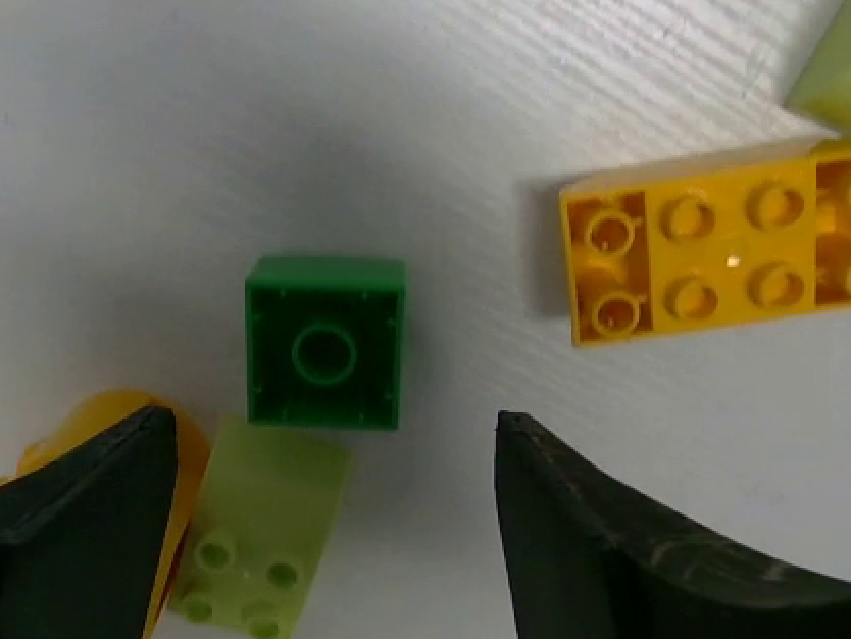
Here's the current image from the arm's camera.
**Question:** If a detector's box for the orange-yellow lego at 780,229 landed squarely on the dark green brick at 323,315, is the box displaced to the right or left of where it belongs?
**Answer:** left

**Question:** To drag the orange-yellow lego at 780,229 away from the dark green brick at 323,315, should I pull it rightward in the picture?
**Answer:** yes

